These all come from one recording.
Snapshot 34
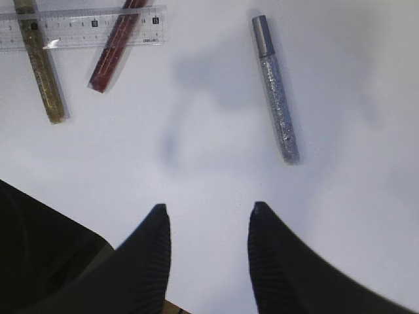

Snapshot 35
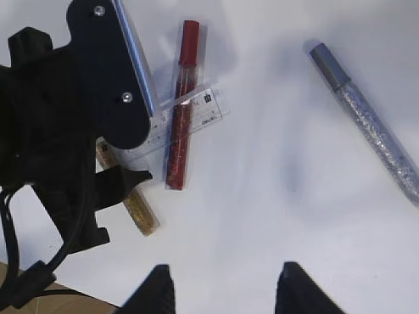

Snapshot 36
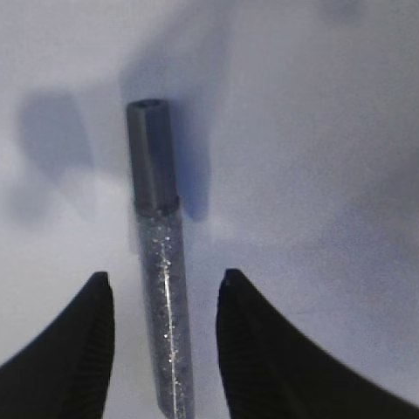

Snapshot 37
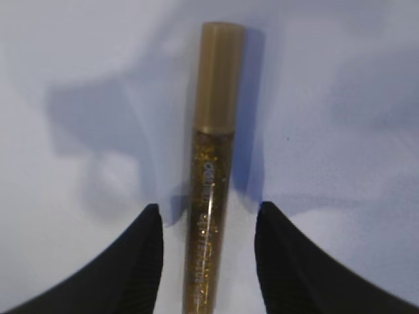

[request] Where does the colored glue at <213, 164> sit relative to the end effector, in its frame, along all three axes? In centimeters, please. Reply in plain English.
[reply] That's 0 centimetres right, 2 centimetres up and 1 centimetre back.
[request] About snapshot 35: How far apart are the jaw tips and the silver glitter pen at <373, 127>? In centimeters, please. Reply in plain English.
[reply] 20 centimetres in a straight line.
